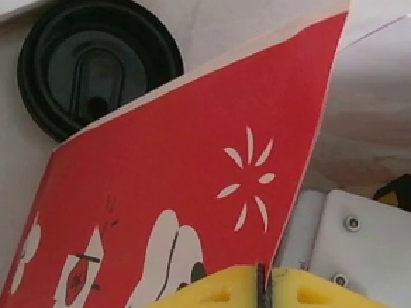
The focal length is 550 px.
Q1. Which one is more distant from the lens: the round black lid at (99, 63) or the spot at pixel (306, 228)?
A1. round black lid at (99, 63)

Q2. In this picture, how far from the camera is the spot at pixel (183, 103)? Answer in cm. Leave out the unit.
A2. 16.0

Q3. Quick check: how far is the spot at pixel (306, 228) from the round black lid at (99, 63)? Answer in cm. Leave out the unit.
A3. 17.8

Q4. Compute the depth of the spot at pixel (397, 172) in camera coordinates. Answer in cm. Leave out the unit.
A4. 24.4

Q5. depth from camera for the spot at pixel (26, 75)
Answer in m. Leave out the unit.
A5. 0.298

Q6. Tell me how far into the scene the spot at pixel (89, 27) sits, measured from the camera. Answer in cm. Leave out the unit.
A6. 31.7

